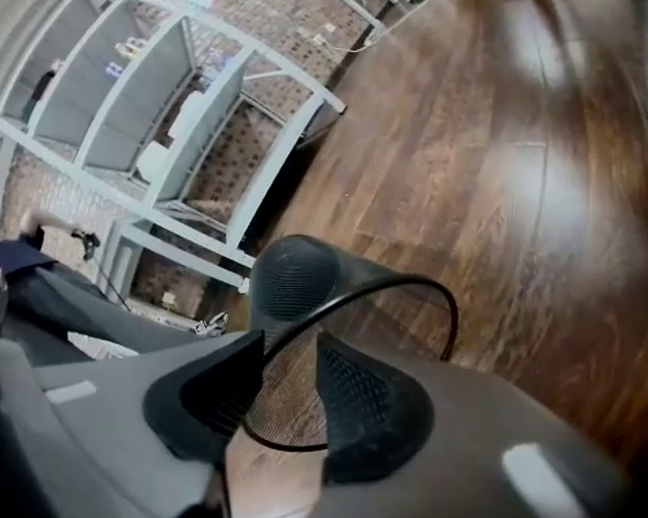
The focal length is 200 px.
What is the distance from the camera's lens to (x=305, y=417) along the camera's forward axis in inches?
13.36

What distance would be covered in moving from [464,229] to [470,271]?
6.7 cm

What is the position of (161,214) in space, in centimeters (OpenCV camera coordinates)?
(-68.1, -17.7, 64.1)

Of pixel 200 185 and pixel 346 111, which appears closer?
pixel 346 111

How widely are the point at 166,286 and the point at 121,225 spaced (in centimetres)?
79.4

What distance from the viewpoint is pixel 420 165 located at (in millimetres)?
372

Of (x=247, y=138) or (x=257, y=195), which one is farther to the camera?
(x=247, y=138)

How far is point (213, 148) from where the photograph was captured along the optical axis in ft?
3.59

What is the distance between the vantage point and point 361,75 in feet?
2.98

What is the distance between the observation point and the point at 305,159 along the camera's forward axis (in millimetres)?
1026

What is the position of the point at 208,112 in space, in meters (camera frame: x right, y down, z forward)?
(-0.497, -0.652, 0.630)

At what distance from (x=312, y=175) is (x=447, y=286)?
2.426 feet

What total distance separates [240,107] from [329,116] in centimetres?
65.1

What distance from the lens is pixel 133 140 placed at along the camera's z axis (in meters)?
0.71

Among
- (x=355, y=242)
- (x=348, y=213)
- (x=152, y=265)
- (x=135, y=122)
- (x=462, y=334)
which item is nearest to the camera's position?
(x=462, y=334)

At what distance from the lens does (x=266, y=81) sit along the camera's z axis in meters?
1.07

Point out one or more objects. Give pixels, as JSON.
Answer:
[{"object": "black mesh wastebasket", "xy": [296, 282]}]

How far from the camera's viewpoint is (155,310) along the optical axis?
1.18 metres
